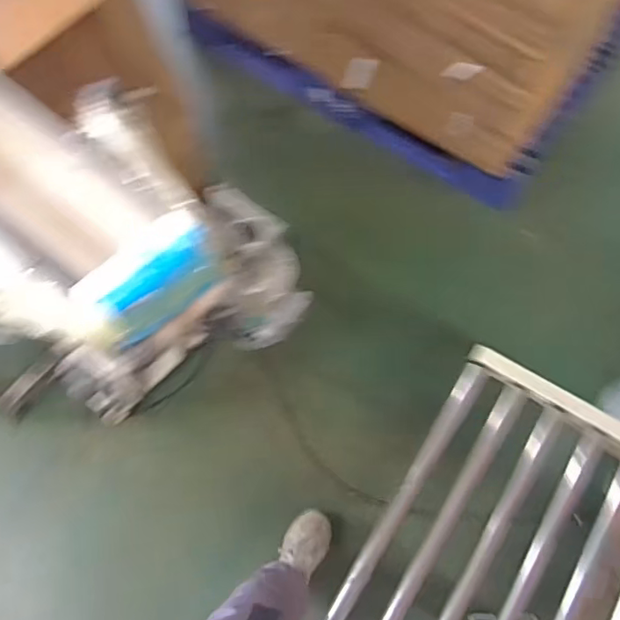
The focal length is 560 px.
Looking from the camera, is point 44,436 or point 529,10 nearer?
point 529,10

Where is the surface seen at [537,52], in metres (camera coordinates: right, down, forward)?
(0.507, -0.557, 1.296)

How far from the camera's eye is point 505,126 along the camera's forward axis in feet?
4.80

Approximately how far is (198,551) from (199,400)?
1.238 feet

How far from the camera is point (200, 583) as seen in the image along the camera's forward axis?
1.32 m

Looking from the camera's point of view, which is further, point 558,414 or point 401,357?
point 401,357

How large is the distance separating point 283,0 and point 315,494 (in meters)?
1.32

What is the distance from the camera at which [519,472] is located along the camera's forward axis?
893 millimetres

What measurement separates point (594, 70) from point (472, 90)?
1.614 ft

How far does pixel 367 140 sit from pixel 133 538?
4.256 ft

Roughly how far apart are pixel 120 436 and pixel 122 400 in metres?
0.12

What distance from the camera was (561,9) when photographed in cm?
122.5

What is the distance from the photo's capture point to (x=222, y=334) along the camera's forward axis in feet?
4.76

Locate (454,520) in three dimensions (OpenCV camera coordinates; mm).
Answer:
(239, 350, 878)

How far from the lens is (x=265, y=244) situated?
0.84 metres

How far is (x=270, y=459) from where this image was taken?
140.5 cm

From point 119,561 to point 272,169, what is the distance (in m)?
1.25

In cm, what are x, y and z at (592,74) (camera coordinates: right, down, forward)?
(83.1, -67.5, 170.0)

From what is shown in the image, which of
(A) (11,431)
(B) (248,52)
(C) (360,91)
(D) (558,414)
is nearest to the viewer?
(D) (558,414)

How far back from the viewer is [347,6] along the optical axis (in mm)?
1562

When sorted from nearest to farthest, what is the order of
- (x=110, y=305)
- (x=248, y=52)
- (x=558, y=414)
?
(x=110, y=305) < (x=558, y=414) < (x=248, y=52)

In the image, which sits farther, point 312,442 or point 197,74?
point 197,74

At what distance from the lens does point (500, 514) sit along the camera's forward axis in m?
0.87
